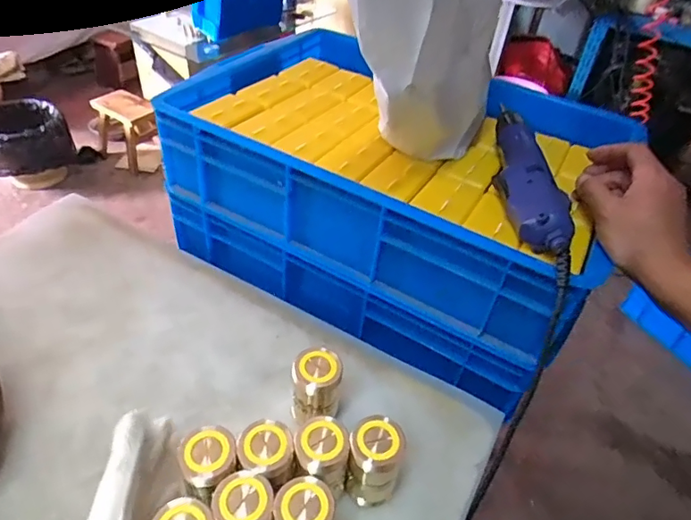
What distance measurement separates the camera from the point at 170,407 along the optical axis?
0.453m

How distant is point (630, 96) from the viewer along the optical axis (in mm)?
1918

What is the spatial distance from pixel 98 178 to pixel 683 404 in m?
2.304

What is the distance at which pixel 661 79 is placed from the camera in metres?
2.132

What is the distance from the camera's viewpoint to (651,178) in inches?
16.43

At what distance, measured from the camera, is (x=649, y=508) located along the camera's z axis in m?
1.232

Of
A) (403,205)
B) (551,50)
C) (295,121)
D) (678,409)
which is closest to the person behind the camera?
(403,205)

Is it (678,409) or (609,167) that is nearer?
(609,167)

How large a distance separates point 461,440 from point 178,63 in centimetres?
197.3

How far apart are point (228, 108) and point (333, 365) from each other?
0.329 meters

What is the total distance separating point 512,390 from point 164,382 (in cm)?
33.7

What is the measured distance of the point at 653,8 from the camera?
1.750 meters

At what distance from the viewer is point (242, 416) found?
0.446m

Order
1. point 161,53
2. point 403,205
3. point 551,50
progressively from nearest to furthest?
point 403,205 → point 161,53 → point 551,50

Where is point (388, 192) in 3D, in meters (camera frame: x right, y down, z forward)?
(0.041, -0.063, 0.473)

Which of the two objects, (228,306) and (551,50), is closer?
(228,306)

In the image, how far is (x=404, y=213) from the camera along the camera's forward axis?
0.449 metres

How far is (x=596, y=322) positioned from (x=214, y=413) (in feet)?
4.490

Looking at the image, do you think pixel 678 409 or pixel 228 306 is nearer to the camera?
pixel 228 306

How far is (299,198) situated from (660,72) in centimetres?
224.1

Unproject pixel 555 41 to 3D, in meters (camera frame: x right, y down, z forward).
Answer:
(0.975, -1.013, 2.337)

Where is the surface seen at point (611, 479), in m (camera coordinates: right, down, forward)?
(0.680, 0.559, 1.285)

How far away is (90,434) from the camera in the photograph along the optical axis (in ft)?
1.434
